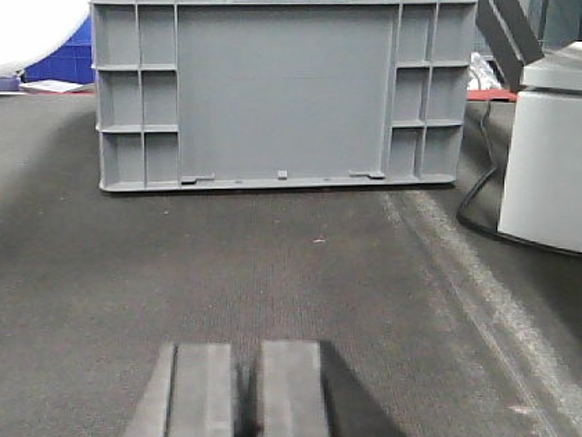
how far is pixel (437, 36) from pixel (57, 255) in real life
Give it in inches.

approx. 17.4 inches

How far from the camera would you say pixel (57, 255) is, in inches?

approx. 23.3 inches

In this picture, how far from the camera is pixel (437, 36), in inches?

approx. 28.7 inches

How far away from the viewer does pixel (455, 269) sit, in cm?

approx. 57.8 centimeters

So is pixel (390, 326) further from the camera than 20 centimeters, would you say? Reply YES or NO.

YES

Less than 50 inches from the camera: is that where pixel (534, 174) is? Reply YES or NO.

YES

